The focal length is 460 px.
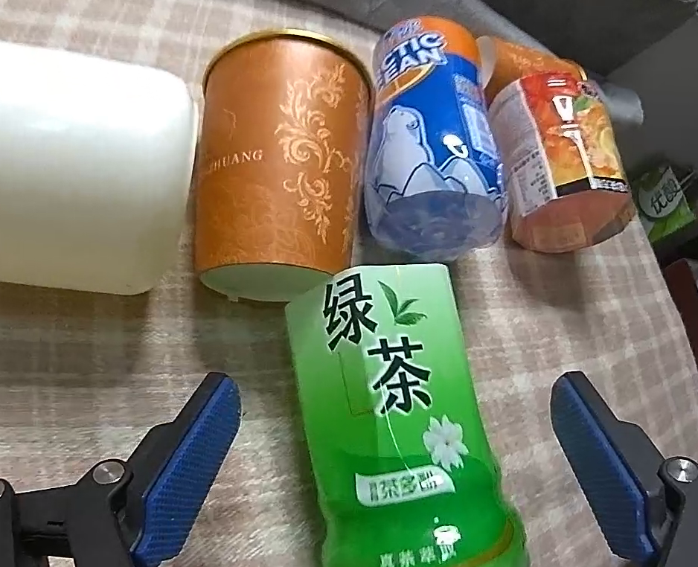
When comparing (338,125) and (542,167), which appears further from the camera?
(542,167)

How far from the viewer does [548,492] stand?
206mm

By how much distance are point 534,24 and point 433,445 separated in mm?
397

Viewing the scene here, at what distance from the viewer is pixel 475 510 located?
4.41 inches

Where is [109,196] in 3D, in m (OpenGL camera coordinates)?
(-0.061, 0.021, -0.102)

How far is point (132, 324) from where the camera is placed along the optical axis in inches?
5.87

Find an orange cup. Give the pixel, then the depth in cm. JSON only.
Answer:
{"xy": [280, 169], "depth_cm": 13.7}

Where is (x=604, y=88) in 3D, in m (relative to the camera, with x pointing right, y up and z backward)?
(0.267, 0.205, -0.397)

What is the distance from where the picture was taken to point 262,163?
137 millimetres

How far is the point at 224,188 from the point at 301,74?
0.154ft

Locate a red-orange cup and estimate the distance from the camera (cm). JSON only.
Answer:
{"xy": [562, 161], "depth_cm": 22.5}

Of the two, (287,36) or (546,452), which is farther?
(546,452)

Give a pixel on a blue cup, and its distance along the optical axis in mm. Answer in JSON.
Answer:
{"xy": [436, 146], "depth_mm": 176}

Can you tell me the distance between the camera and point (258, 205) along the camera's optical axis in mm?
135

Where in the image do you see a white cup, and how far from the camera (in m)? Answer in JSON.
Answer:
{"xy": [27, 161], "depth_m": 0.088}

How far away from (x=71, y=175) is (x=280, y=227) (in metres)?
0.06

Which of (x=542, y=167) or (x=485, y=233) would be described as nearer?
(x=485, y=233)

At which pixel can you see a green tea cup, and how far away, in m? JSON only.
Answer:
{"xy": [406, 444], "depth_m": 0.120}

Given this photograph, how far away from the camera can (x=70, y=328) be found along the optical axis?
13.6 centimetres

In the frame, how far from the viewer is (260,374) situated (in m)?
0.17

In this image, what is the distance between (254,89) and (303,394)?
0.332 feet

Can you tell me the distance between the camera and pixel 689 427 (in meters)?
0.30
